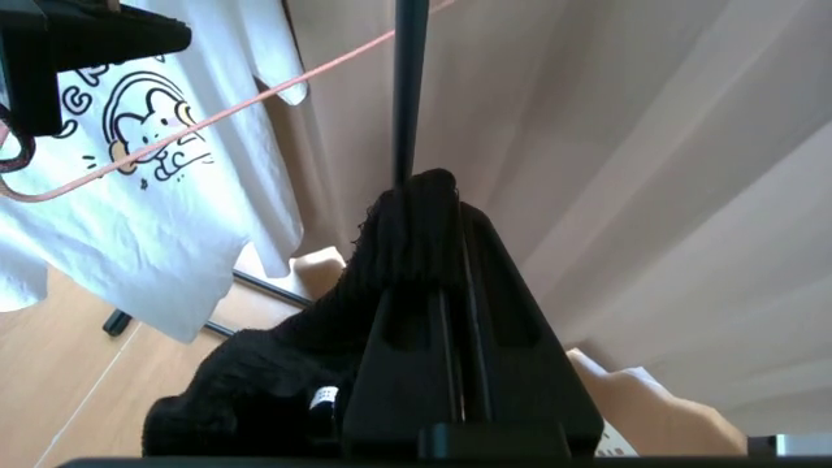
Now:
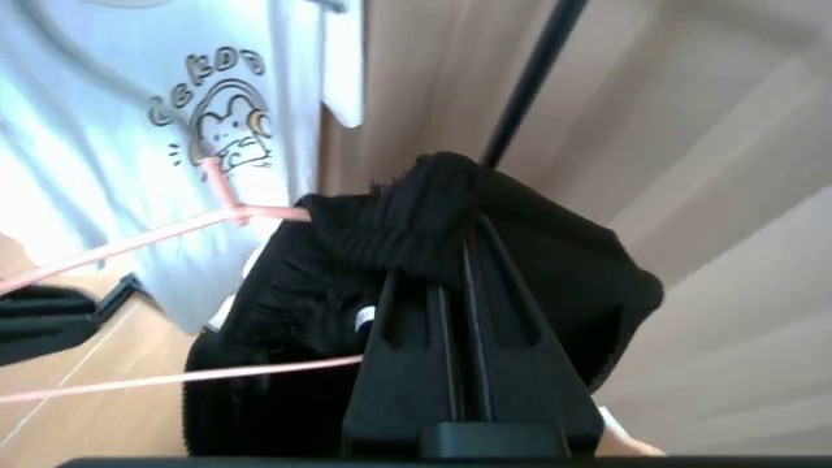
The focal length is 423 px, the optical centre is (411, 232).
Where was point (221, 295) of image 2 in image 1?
[210, 298]
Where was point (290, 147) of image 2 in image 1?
[232, 137]
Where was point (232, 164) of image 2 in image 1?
[177, 165]
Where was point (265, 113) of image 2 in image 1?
[188, 104]
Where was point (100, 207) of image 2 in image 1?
[21, 234]
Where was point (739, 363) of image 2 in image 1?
[783, 310]
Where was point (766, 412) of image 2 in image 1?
[823, 360]
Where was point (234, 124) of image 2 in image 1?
[162, 121]
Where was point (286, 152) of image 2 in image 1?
[226, 144]
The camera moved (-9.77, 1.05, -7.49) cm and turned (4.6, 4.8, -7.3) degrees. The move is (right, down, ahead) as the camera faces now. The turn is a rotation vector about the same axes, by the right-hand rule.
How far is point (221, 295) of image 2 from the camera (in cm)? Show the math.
Same point in image 1: (210, 298)
Lens distortion: small
Without the rotation = (210, 298) rotated by (-4.6, -4.8, 7.3) degrees = (152, 307)
Shift in x = 152 - 221 = -69 px
Pixels from centre = 152 - 411 = -259 px
Depth = (focal length · move right - pixels from centre · move ahead) / shift = (423 · (-9.77) - (-259) · (-7.49)) / (-69) = (-4132.71 - 1939.91) / (-69) = -6072.62 / (-69) = 88.0 cm
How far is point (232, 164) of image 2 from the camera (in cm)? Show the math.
Same point in image 1: (177, 165)
Lens distortion: small
Without the rotation = (177, 165) rotated by (-4.6, -4.8, 7.3) degrees = (141, 164)
Shift in x = 141 - 232 = -91 px
Pixels from centre = 141 - 411 = -270 px
Depth = (focal length · move right - pixels from centre · move ahead) / shift = (423 · (-9.77) - (-270) · (-7.49)) / (-91) = (-4132.71 - 2022.3) / (-91) = -6155.01 / (-91) = 67.6 cm
